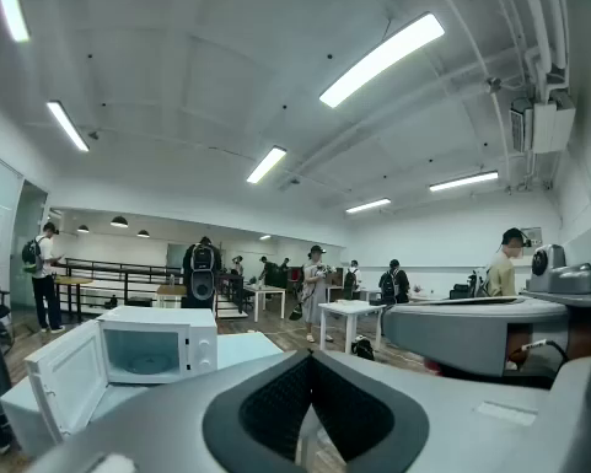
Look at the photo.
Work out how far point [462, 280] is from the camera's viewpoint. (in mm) 3010
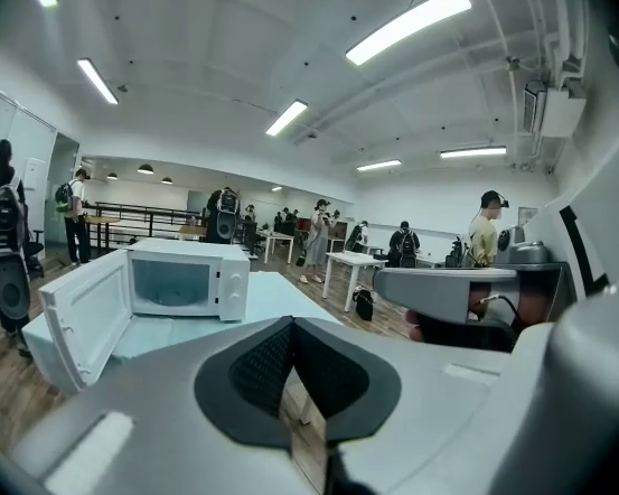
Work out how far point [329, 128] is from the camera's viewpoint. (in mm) 3142
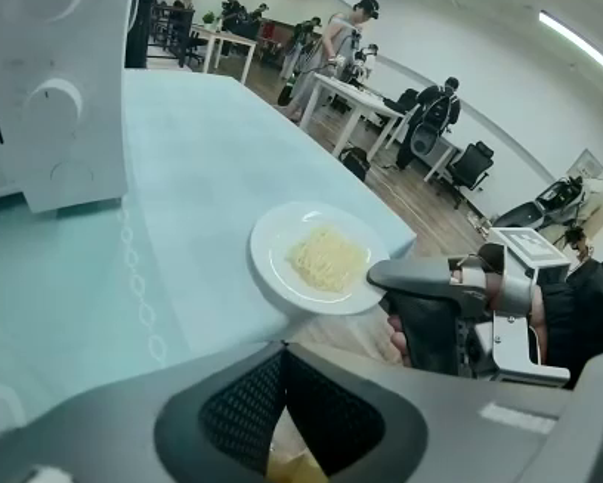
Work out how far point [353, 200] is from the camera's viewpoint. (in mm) 371
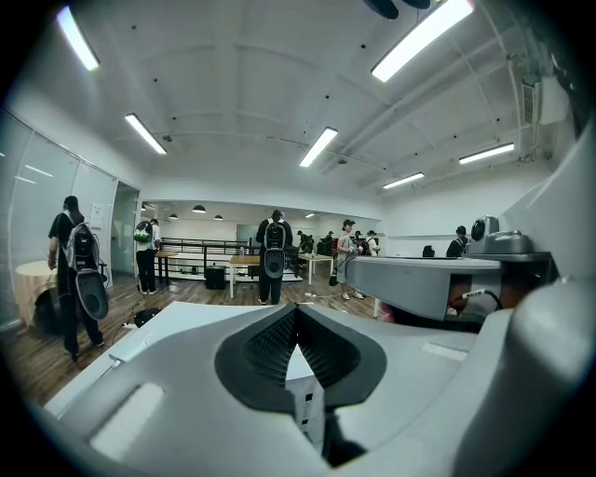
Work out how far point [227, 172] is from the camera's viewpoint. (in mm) 3268
